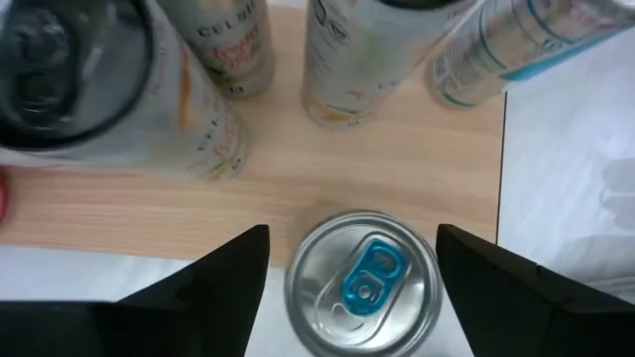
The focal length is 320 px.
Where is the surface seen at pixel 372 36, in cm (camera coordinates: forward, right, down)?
(10.2, 1.7, -4.6)

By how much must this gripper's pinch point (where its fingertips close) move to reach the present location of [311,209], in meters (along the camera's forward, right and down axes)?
(0.125, -0.017, 0.001)

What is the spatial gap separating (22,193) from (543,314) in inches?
11.56

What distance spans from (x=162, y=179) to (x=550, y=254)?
33.9cm

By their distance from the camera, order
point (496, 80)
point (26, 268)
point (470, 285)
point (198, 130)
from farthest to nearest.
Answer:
point (26, 268) > point (496, 80) > point (198, 130) > point (470, 285)

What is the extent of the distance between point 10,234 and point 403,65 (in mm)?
273

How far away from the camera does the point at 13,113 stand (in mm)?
78

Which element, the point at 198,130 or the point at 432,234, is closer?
the point at 198,130

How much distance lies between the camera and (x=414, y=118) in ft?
0.80

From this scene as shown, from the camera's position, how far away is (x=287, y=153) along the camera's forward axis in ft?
0.77

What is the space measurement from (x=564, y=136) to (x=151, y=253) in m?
0.37

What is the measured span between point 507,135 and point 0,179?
394mm

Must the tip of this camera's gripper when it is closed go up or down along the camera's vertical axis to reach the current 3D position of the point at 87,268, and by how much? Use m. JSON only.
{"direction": "down", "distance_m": 0.053}

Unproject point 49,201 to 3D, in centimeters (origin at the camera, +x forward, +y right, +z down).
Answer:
(22.0, -18.8, 1.4)

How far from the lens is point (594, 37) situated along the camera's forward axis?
132 millimetres

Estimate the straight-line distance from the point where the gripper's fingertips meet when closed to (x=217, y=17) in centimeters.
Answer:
10.8

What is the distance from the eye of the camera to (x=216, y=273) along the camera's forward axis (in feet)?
0.23

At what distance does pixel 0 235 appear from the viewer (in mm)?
216

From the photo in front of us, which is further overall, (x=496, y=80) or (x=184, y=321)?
(x=496, y=80)

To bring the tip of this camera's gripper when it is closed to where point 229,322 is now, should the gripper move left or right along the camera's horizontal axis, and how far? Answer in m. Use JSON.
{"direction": "left", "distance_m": 0.031}

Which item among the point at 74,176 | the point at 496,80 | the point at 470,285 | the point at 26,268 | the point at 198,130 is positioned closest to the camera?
the point at 470,285

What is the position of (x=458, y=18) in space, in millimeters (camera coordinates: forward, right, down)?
(97, 42, -50)

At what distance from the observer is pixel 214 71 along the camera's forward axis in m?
0.19

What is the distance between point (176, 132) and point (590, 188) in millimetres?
359

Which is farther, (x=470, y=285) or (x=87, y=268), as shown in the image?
(x=87, y=268)

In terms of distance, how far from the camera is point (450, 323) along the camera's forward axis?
0.935ft

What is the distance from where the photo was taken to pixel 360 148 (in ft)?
0.78
